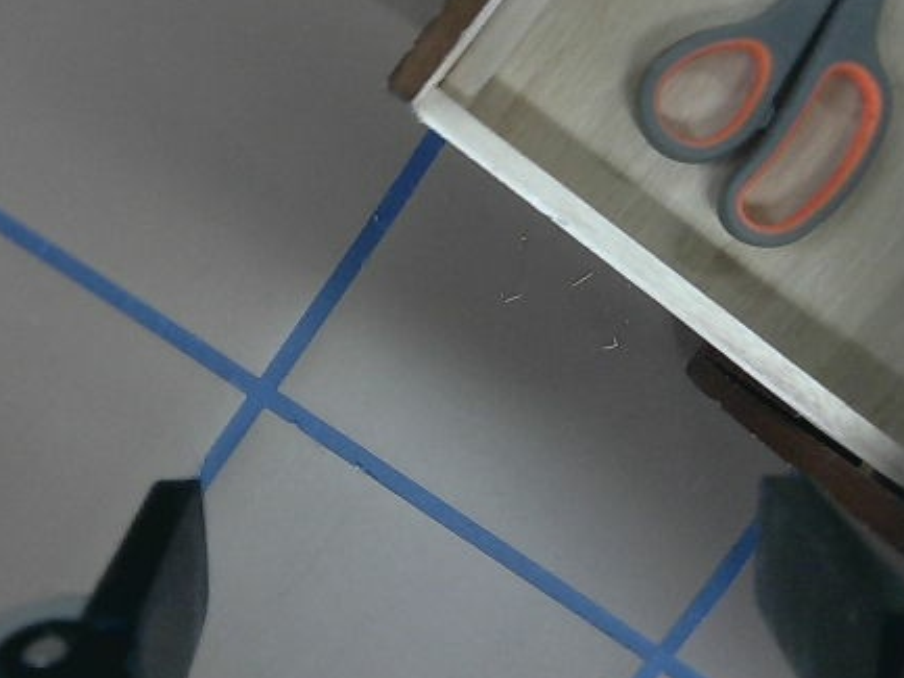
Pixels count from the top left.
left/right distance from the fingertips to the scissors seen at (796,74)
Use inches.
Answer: 5.0 right
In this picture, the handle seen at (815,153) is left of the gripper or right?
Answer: right
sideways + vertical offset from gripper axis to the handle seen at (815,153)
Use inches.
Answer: 5.2 right / 2.5 up
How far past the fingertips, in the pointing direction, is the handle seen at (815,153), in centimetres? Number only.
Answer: 18.6
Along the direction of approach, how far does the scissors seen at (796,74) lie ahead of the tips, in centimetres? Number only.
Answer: 18.7
